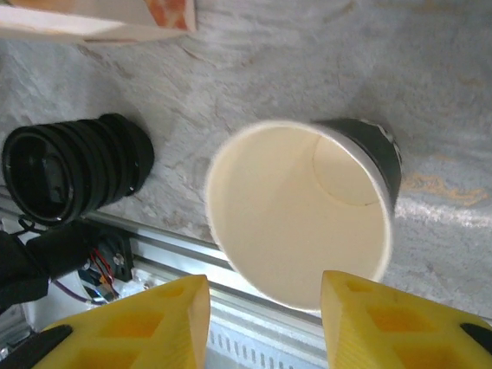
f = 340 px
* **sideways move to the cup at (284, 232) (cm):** 1.2 to the right
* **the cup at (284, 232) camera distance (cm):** 18.7
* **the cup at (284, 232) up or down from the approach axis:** down
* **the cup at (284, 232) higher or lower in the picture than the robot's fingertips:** higher
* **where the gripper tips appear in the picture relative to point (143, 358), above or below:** above
